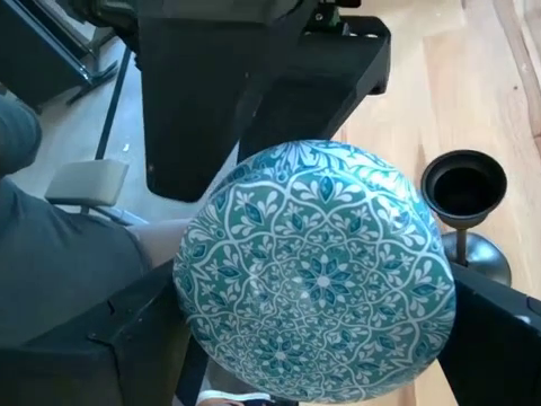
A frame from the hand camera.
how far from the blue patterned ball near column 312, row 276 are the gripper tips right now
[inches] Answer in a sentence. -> The separation between the fingertips and the blue patterned ball near column 312, row 276 measures 1.2 in.
